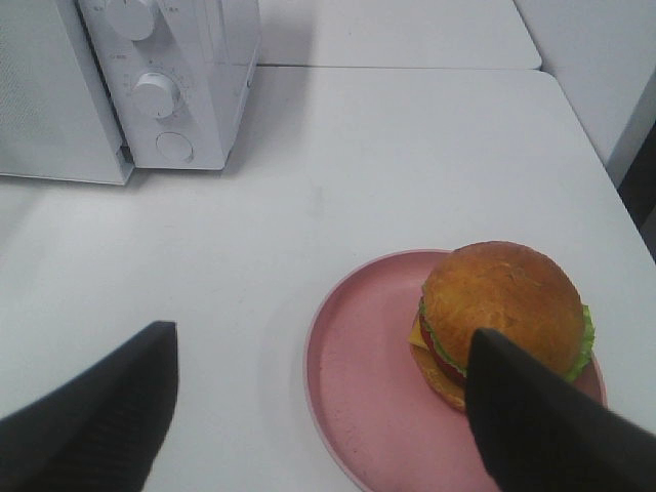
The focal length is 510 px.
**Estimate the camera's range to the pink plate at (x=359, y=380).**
Approximately 37.8 centimeters.

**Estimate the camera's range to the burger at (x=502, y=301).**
Approximately 31.1 centimeters.

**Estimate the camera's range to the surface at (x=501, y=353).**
Approximately 10.4 centimeters.

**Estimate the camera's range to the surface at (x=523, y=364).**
Approximately 10.0 centimeters.

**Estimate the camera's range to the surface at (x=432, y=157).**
Approximately 57.2 centimeters.

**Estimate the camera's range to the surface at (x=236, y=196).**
Approximately 52.7 centimeters.

